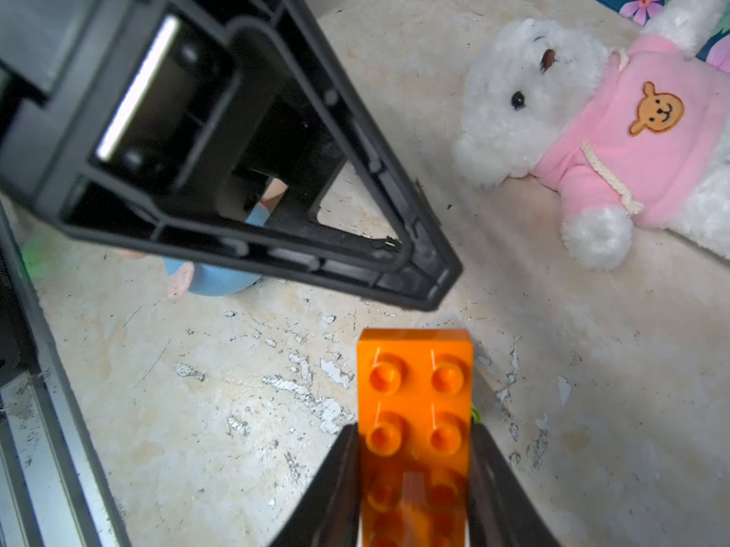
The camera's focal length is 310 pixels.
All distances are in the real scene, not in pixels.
Measure how far the point at (375,496) and the point at (488,207) are from each other. Tell me briefly. Straight line: 26.0 cm.
In the actual world, the point at (289,379) is how far from the point at (94,494)? Tell me briefly. The distance is about 15.3 cm.
How far do you reckon the point at (479,233) is from the point at (675,384)? Tell me briefly. approx 18.7 cm
does the point at (289,379) exceed 20 cm in distance from the camera
(Y/N) Y.
